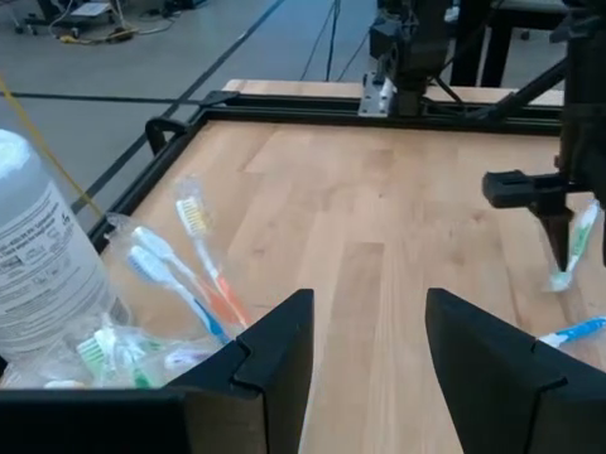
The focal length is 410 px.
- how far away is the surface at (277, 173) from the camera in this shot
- 0.619 m
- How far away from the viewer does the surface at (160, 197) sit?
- 0.599 m
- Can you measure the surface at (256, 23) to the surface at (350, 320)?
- 4.149 m
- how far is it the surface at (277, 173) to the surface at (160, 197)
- 0.170 m
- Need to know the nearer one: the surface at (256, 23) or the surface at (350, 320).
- The surface at (350, 320)
